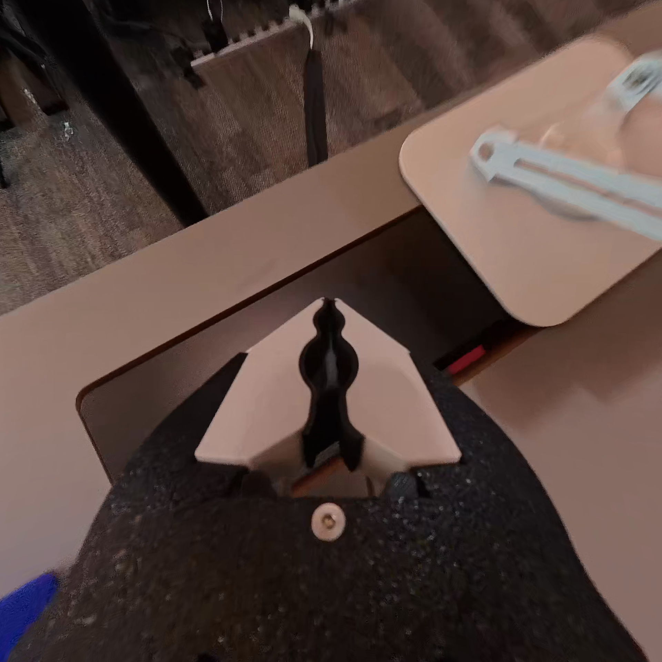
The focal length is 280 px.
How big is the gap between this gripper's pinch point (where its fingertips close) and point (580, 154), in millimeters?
218

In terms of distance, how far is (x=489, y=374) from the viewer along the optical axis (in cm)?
17.8

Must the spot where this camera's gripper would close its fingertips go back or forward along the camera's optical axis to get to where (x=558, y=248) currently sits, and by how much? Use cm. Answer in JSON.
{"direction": "forward", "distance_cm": 4.2}

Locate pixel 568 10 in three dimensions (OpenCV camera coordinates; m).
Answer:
(1.042, -1.407, 1.219)

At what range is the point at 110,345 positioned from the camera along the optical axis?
165 mm

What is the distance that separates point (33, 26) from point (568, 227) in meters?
0.443

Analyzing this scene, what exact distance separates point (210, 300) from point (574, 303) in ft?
0.787

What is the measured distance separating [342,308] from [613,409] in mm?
194

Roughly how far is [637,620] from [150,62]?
1713mm

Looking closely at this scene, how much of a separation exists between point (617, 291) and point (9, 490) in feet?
1.279

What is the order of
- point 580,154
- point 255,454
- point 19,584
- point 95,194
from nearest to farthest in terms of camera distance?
point 255,454
point 19,584
point 580,154
point 95,194

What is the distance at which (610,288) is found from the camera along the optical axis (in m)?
0.194

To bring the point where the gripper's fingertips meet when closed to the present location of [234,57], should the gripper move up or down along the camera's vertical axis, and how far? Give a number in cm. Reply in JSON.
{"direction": "up", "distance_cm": 105.0}

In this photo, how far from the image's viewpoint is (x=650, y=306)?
7.65 inches

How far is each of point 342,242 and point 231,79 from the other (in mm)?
1314

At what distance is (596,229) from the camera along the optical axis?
19.9cm

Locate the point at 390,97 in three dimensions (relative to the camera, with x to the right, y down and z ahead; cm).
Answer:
(23.2, -91.1, 108.5)

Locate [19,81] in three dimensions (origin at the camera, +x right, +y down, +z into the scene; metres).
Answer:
(-1.147, -0.920, 1.023)

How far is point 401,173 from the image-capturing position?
0.198 meters

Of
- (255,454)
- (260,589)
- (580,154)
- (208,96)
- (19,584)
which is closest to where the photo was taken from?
(260,589)

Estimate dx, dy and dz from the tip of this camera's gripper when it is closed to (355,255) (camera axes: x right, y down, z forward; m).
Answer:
(0.017, -0.036, 0.034)

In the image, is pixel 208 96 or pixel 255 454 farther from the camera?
pixel 208 96

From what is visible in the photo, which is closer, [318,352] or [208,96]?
[318,352]

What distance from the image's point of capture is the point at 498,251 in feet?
0.625

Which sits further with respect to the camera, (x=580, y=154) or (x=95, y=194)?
(x=95, y=194)

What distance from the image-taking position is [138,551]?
0.048m

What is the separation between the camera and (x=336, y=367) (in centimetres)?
17.2
